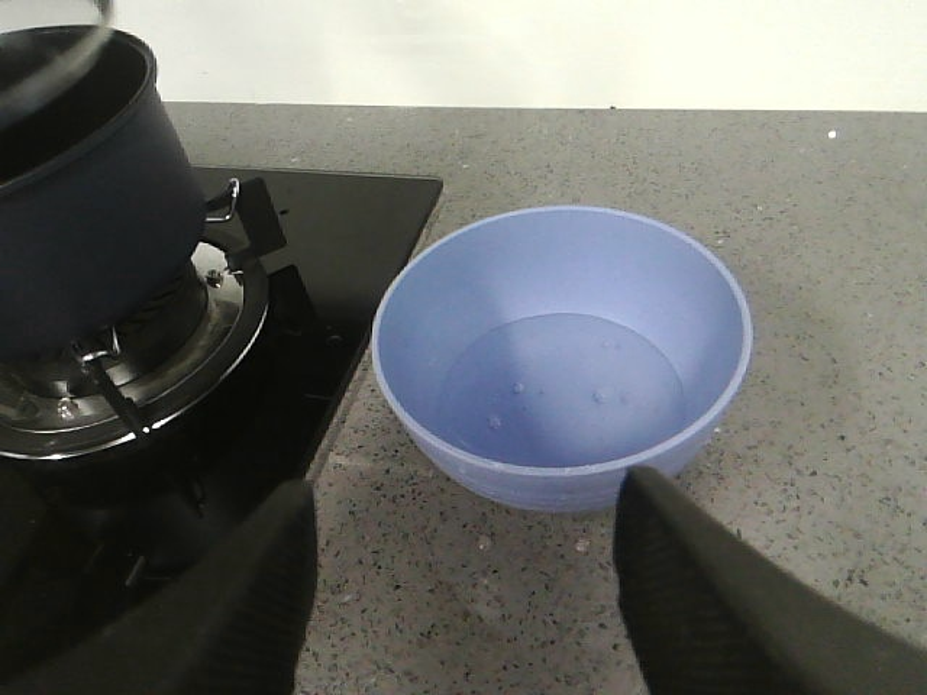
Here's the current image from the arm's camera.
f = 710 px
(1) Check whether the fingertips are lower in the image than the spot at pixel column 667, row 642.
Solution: no
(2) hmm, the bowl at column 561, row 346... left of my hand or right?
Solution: right
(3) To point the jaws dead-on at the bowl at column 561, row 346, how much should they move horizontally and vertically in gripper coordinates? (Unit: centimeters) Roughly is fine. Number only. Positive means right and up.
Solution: 5, -6
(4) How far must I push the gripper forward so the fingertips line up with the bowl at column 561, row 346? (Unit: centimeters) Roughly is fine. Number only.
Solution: 22
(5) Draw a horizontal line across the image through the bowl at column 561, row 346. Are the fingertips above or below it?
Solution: below
